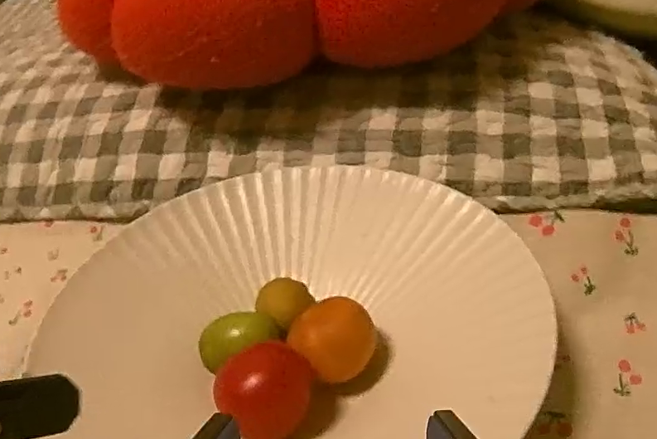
**Because of the plate at <456, 293>, which side of the frame is the safe lane, left or right?**
Left

**To approach the plate at <456, 293>, should a gripper at the image's centre head left or right in the picture?**
Right

**If a divider is placed between the green fruit at <230, 334> and the orange fruit at <335, 339>, on which side of it in the image does the orange fruit at <335, 339> end up, left or right?**
Right

